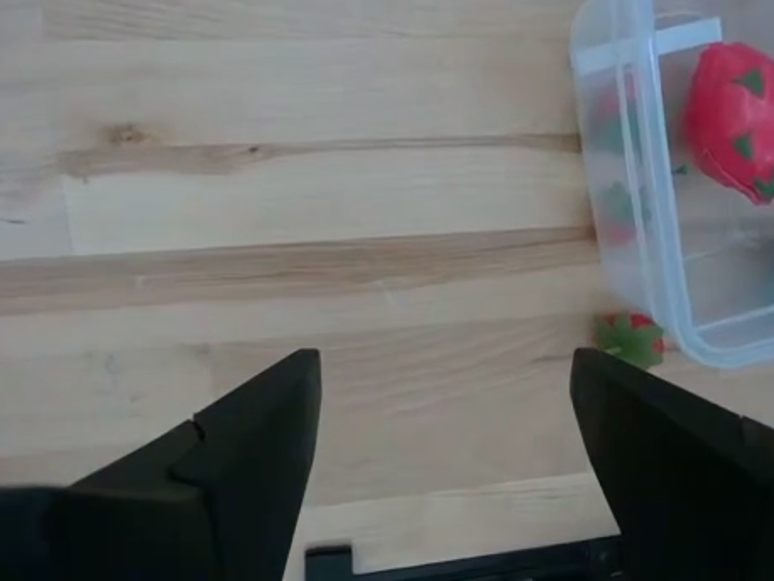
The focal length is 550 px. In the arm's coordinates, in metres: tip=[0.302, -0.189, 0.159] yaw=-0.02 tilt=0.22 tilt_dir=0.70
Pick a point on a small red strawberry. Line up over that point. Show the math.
Small red strawberry: pixel (627, 336)
Going straight down, the gripper lands at: (366, 254)
Error right in the image ≈ 0.129 m
Error up in the image ≈ -0.041 m
Image right, in the arm's axes = (cos(yaw), sin(yaw)) = (cos(-0.02), sin(-0.02)) = (1.000, -0.020)
Image up, in the arm's axes = (-sin(yaw), cos(yaw)) = (0.020, 1.000)
Move = error right * image right + error up * image up = 0.129 * (1.000, -0.020) + (-0.041) * (0.020, 1.000) = (0.128, -0.044) m
Goal = tip + move = (0.302, -0.189) + (0.128, -0.044) = (0.430, -0.233) m
Distance to move = sqrt(0.128^2 + (-0.044)^2) = 0.135 m
Already lined up (within 0.02 m)? 0.135 >= 0.02, so no
